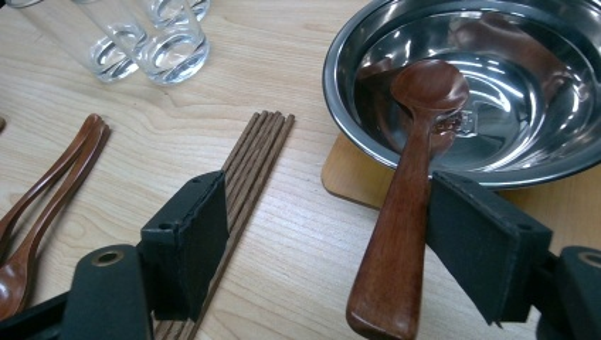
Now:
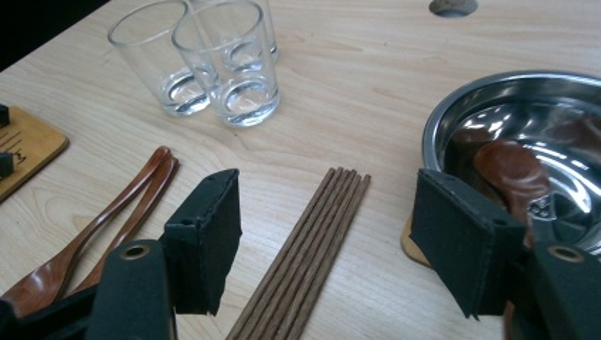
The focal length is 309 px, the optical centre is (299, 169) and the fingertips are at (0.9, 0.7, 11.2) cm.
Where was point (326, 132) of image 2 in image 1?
[254, 77]
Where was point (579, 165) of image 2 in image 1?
[495, 69]
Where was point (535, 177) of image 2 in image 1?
[457, 93]
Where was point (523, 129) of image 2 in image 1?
[428, 46]
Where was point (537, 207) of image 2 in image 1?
[460, 124]
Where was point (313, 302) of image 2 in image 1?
[232, 247]
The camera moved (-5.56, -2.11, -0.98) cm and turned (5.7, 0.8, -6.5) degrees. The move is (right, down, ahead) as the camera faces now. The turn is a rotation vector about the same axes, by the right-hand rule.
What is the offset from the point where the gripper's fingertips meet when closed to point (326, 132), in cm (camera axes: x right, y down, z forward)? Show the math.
Match in image 1: (254, 77)
Lens distortion: small
Corrected for the turn = (254, 77) rotated by (-5.7, -0.8, 6.5) degrees = (260, 105)
Parallax in x = 260 - 326 = -66 px
Pixels from centre = 260 - 299 = -39 px
Depth = (focal length * move right - pixels from centre * move ahead) / parallax = (309 * (-5.56) - (-39) * (-0.98)) / (-66) = (-1718.04 - 38.22) / (-66) = -1756.26 / (-66) = 26.6 cm
Right of the camera = (x - centre x) * depth / focal length = (326 - 299) * 26.6 / 309 = 2.3 cm
Down from the camera = (y - centre y) * depth / focal length = (132 - 169) * 26.6 / 309 = -3.2 cm
From the fingertips = (right, down, depth) - fingertips = (2.3, -3.2, 26.6) - (0.9, 0.7, 11.2) = (1.4, -3.9, 15.4) cm
Between the fingers? no
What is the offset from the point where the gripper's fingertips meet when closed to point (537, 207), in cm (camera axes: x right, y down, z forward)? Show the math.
Match in image 1: (460, 124)
Lens distortion: small
Corrected for the turn = (460, 124) rotated by (-5.7, -0.8, 6.5) degrees = (456, 173)
Parallax in x = 456 - 537 = -81 px
Pixels from centre = 456 - 299 = 157 px
Depth = (focal length * move right - pixels from centre * move ahead) / parallax = (309 * (-5.56) - 157 * (-0.98)) / (-81) = (-1718.04 - (-153.86)) / (-81) = -1564.18 / (-81) = 19.3 cm
Right of the camera ≈ 15.1 cm
Down from the camera ≈ 2.4 cm
From the fingertips = (right, down, depth) - fingertips = (15.1, 2.4, 19.3) - (0.9, 0.7, 11.2) = (14.2, 1.7, 8.1) cm
Between the fingers? no
